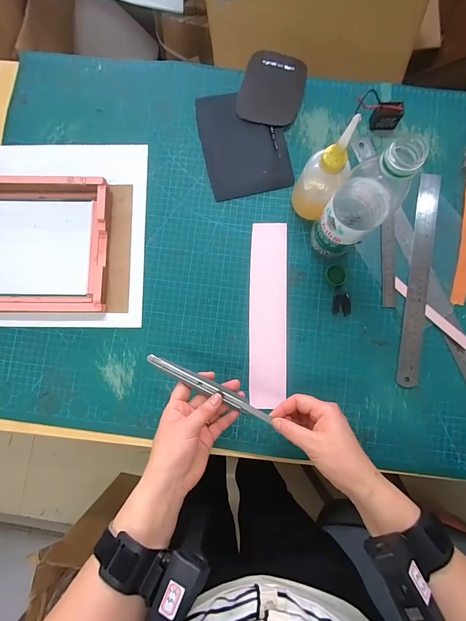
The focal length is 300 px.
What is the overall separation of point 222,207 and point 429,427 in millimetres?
451

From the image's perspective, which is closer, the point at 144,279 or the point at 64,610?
the point at 64,610

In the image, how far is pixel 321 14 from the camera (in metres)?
0.531

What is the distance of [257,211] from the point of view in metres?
0.475

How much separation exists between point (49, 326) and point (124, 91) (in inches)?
15.70

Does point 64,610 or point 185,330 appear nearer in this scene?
point 64,610

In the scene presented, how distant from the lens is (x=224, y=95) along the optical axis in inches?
19.29

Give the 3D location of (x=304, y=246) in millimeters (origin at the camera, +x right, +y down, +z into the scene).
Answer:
(111, -98, 466)

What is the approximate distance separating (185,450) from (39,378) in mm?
283

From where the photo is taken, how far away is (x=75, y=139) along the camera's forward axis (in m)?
0.493

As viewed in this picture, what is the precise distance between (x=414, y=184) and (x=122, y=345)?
1.687 feet

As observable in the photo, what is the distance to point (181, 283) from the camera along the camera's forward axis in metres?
0.466

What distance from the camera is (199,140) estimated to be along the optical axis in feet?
1.591

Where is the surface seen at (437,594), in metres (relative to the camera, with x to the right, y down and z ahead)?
(0.178, 0.247, 0.263)

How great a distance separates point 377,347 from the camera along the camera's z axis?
450 mm

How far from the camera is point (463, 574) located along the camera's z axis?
0.262 m

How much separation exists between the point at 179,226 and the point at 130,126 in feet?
0.621

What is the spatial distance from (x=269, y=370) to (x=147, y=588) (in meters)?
0.269

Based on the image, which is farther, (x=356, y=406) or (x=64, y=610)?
(x=356, y=406)

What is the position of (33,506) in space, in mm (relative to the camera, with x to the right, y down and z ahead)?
(-811, 796, 1230)

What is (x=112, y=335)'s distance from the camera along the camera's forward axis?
1.512 feet
